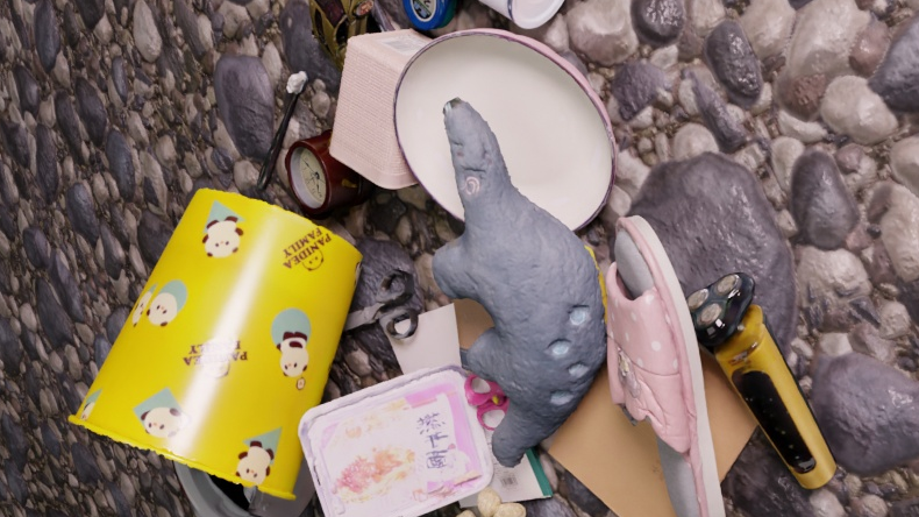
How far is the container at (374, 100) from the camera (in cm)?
93.9
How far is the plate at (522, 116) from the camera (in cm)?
85.8
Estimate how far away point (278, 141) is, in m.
1.142
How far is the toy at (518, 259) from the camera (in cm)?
87.9
